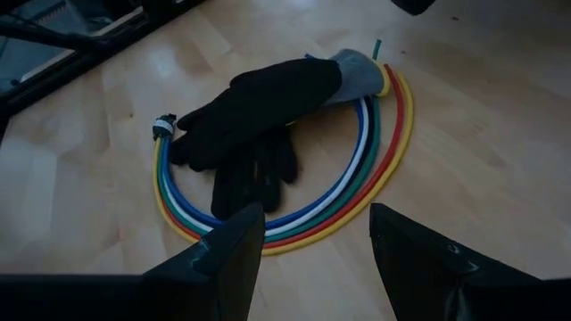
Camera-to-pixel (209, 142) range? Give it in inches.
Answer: 11.0
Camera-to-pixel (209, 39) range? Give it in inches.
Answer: 18.8
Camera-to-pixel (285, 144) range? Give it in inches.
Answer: 10.7
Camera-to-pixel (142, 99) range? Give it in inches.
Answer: 17.1
